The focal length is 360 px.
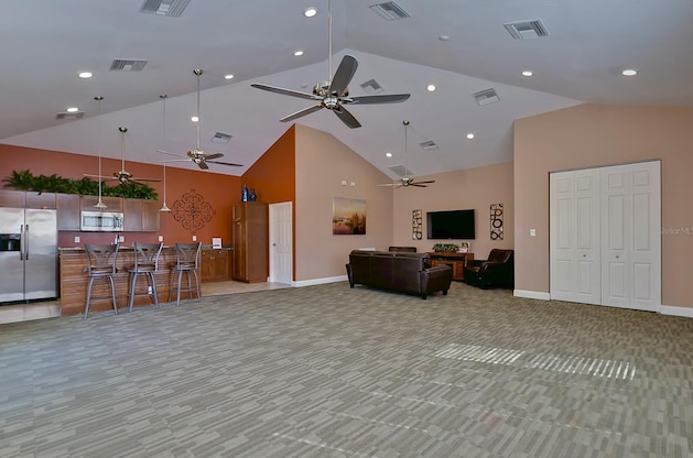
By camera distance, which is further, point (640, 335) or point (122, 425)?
point (640, 335)

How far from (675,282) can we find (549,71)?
390 centimetres

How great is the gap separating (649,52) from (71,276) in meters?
8.56

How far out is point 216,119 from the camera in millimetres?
8177

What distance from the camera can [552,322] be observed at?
527cm

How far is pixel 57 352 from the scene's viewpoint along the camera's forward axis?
12.9 ft

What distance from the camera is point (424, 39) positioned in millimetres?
4901

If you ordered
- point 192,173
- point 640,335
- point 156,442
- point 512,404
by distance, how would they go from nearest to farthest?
point 156,442 → point 512,404 → point 640,335 → point 192,173

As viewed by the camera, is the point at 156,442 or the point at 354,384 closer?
the point at 156,442

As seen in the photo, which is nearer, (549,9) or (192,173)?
(549,9)

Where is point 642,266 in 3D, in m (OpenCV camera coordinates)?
(4.93, 0.63, 5.94)

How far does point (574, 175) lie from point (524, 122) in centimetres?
146

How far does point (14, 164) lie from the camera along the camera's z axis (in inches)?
297

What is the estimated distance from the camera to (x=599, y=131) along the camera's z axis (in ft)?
20.9

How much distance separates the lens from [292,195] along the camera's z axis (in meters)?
9.06

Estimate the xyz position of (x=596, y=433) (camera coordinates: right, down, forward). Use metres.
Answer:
(1.64, 1.34, 2.33)

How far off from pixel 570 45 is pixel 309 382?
183 inches

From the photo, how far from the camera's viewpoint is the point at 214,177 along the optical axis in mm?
10442

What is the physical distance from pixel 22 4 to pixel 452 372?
4.91m

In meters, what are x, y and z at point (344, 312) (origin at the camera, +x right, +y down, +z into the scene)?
(-0.04, 1.40, 5.95)

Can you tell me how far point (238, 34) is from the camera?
14.9ft

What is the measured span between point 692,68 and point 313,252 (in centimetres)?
751

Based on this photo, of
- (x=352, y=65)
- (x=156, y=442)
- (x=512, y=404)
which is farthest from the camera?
(x=352, y=65)
